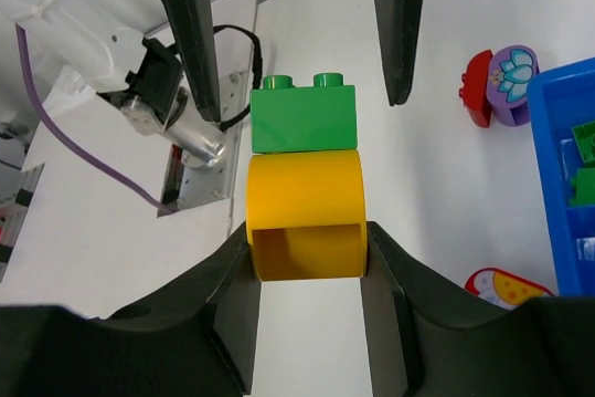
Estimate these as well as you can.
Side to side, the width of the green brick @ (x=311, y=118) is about 1.9 cm.
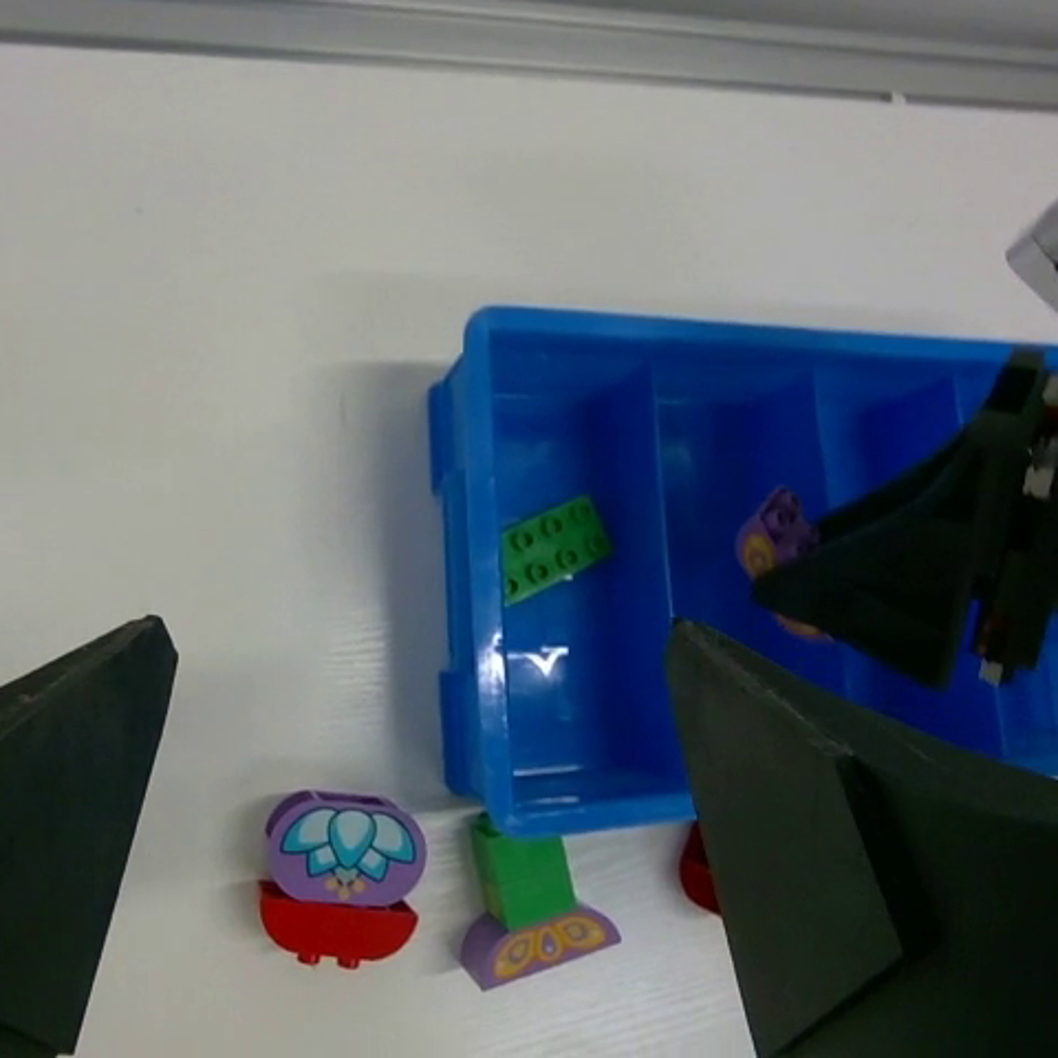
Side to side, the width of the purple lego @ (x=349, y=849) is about 4.1 cm.
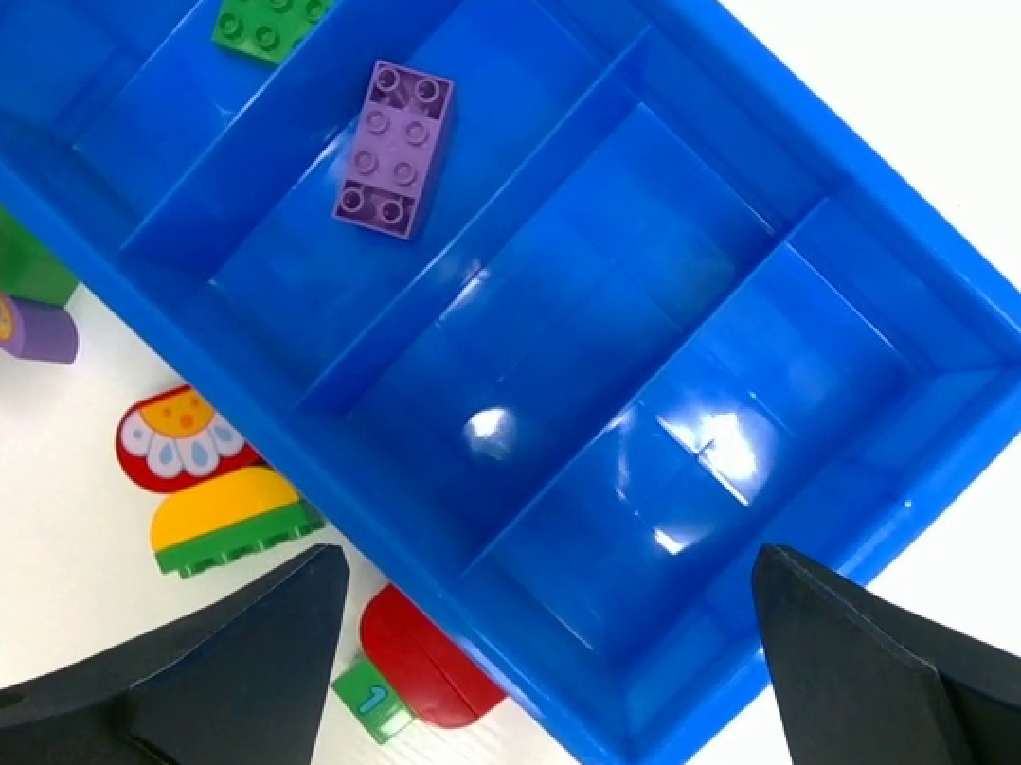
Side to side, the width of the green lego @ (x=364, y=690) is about 1.8 cm.
